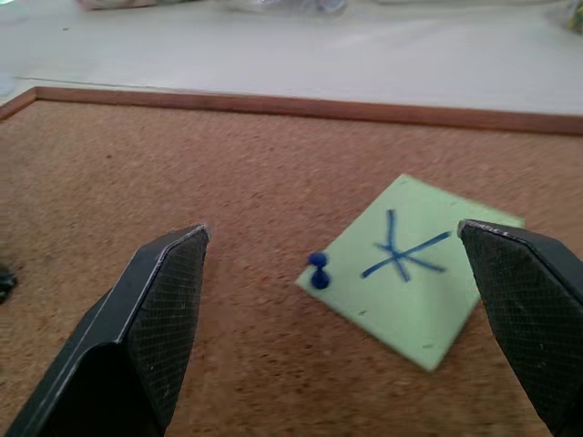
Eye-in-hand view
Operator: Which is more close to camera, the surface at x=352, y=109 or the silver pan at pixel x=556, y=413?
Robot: Silver pan not found
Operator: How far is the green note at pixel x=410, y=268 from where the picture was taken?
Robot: 0.128m
